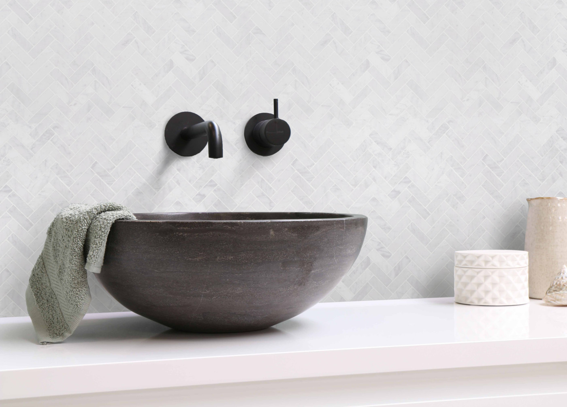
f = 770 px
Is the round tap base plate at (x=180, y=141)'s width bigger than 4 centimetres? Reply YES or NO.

YES.

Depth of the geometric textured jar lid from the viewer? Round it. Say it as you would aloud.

One hundred eighteen centimetres.

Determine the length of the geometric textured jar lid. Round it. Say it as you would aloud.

Eleven centimetres.

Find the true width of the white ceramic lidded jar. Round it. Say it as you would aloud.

Eleven centimetres.

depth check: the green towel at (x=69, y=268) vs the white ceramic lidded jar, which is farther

The white ceramic lidded jar.

